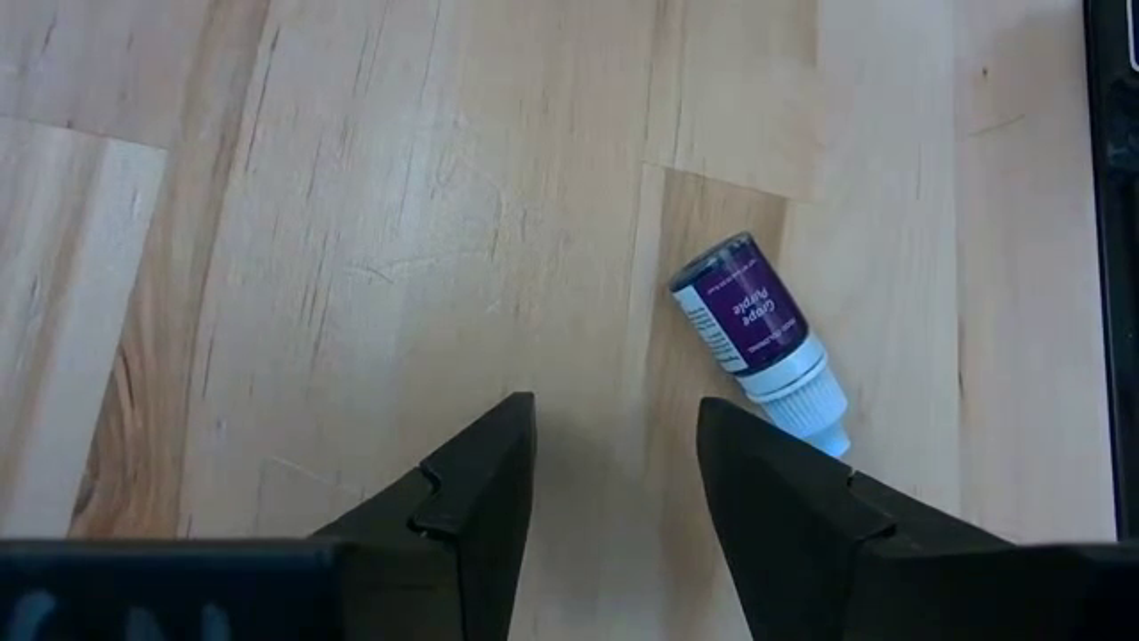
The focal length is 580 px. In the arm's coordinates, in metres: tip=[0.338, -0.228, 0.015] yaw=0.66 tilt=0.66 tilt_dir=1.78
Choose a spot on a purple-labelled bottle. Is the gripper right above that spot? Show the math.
Purple-labelled bottle: pixel (760, 339)
Where the gripper would land: (615, 427)
Offset right in the picture: about 0.022 m
Offset up in the picture: about 0.016 m
Picture right, in the arm's axes = (cos(yaw), sin(yaw)) = (cos(0.66), sin(0.66)) = (0.790, 0.613)
Picture up, in the arm's axes = (-sin(yaw), cos(yaw)) = (-0.613, 0.790)
Move = offset right * picture right + offset up * picture up = 0.022 * (0.790, 0.613) + 0.016 * (-0.613, 0.790) = (0.008, 0.026) m
New position = tip + move = (0.338, -0.228) + (0.008, 0.026) = (0.346, -0.202) m
Distance to move = sqrt(0.008^2 + 0.026^2) = 0.027 m
Lined up (within 0.02 m)? 0.027 >= 0.02, so no
